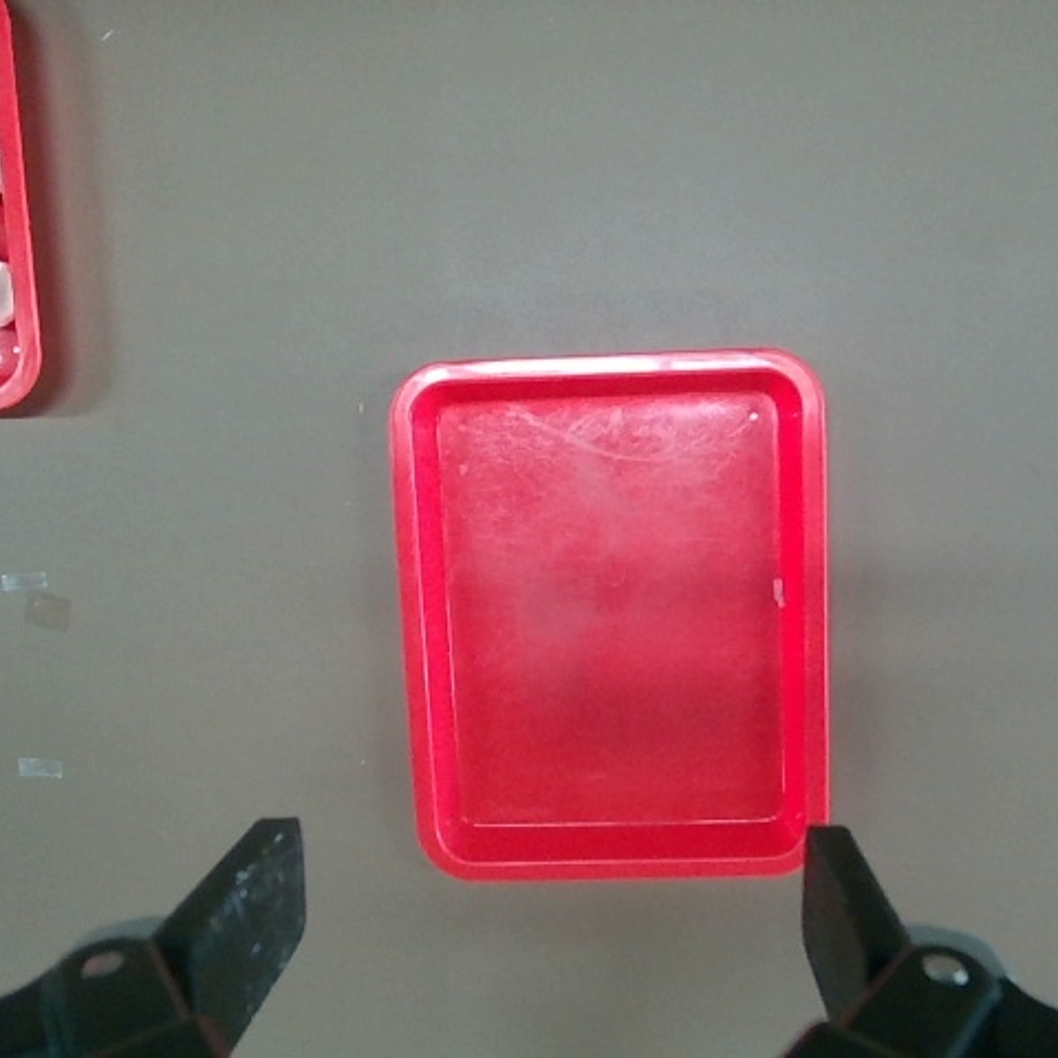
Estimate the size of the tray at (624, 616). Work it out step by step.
True size ≈ 33.1 cm
Edges: (604, 358), (627, 877)
Apparent size = √((627 − 604)² + (877 − 358)²) = 520 px
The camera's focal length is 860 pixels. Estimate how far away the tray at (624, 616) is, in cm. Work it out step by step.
Depth = focal length × true size ÷ apparent size = 860 × 33.1 ÷ 520 = 54.7 cm
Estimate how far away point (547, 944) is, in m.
0.588
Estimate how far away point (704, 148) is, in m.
0.526
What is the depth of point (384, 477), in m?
0.557
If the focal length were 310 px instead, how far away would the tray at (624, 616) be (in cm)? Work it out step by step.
Depth = focal length × true size ÷ apparent size = 310 × 33.1 ÷ 520 = 19.7 cm
